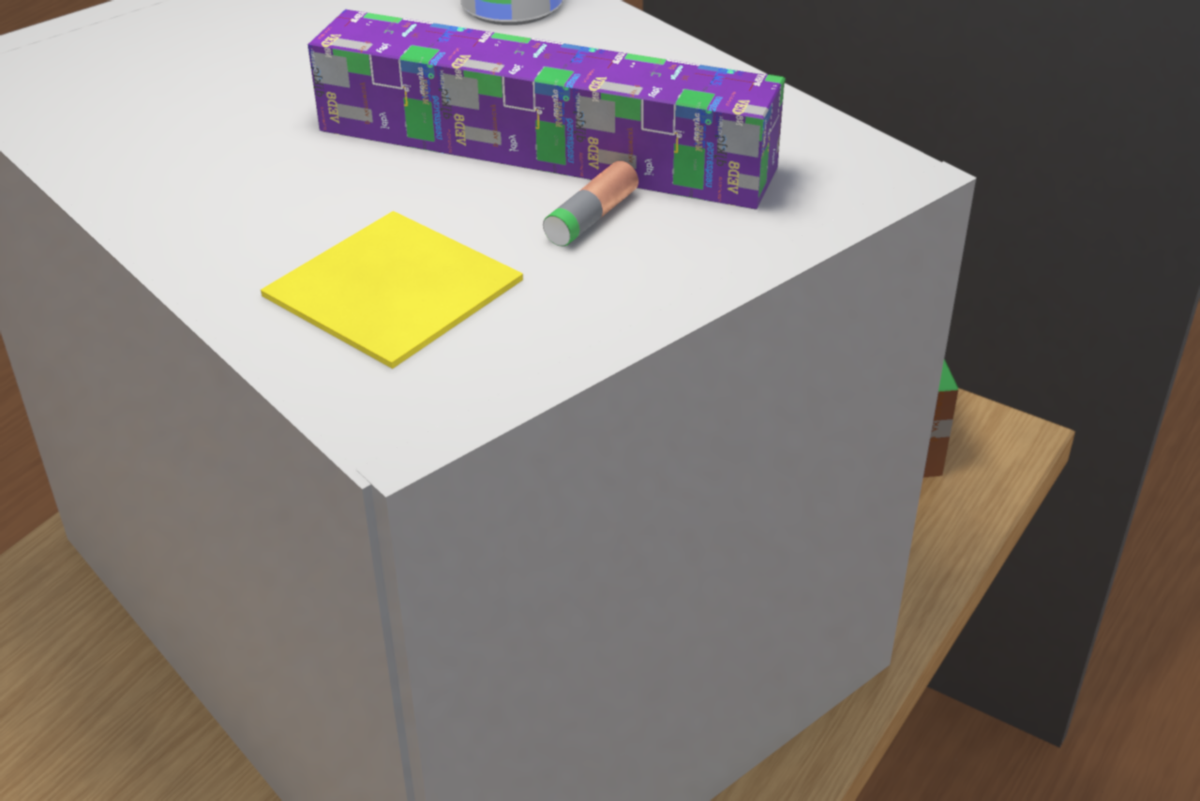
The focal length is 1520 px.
(1) Is the battery at x=590, y=204 less than 90 cm from the camera? Reply YES or NO.
Solution: YES.
(2) What's the camera depth reading for the tile at x=392, y=288?
Solution: Around 58.6 cm.
(3) For this image, determine the depth of the box at x=549, y=105.
Solution: Around 63.5 cm.
(4) What's the camera depth reading for the spot at pixel x=699, y=732?
Solution: Around 73.9 cm.
